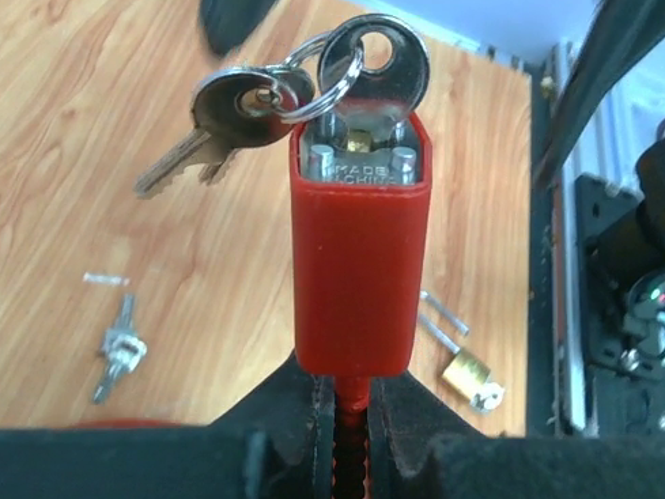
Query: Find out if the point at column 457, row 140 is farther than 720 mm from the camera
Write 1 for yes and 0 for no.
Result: 0
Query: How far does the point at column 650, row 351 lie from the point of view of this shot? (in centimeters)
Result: 45.5 cm
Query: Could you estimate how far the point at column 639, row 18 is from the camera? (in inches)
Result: 3.7 in
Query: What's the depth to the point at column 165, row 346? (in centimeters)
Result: 35.7 cm
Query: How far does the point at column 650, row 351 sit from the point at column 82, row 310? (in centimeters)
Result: 41.7 cm
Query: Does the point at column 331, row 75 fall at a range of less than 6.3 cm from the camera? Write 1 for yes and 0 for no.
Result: 0
